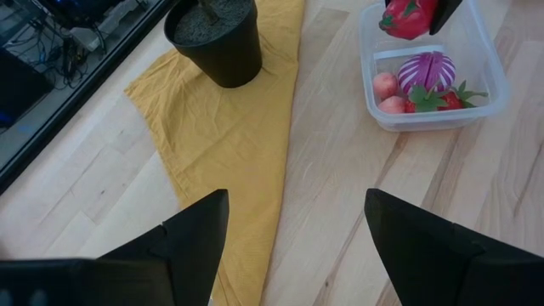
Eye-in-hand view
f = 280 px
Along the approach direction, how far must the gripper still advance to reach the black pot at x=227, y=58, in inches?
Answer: 10.3 inches
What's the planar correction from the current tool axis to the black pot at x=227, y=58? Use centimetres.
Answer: 6.9 centimetres left; 5.3 centimetres up
